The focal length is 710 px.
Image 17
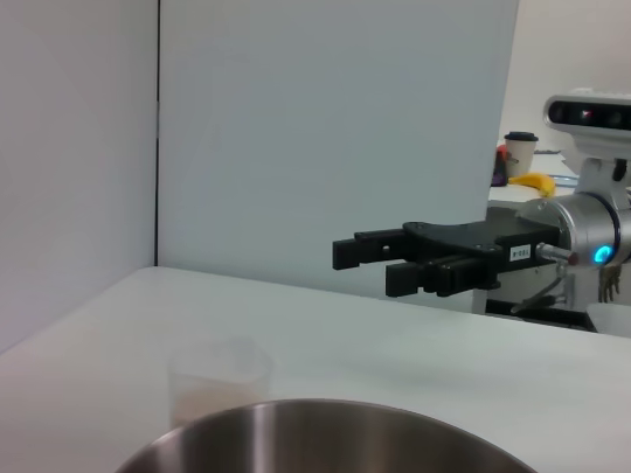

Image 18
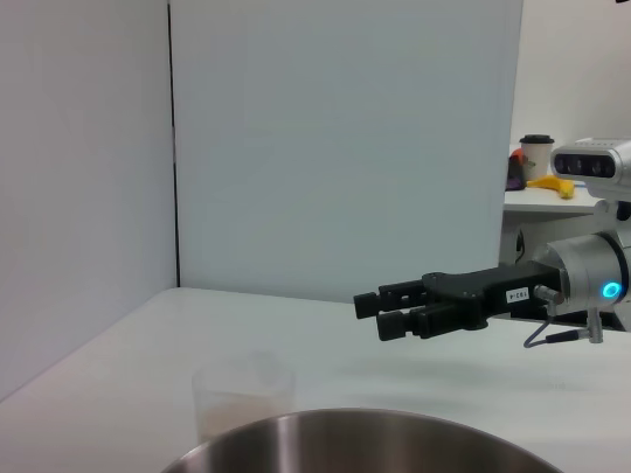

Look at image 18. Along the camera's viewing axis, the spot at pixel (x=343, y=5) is thirty-two inches out.
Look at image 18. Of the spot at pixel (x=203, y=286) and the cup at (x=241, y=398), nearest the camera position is the cup at (x=241, y=398).
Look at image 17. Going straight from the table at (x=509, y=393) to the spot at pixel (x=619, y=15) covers eighty-nine inches.
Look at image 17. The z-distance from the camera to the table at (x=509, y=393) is twenty-five inches.
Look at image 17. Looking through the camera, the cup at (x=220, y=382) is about eighteen inches away.
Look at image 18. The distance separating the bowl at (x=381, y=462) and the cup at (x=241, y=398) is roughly four inches.
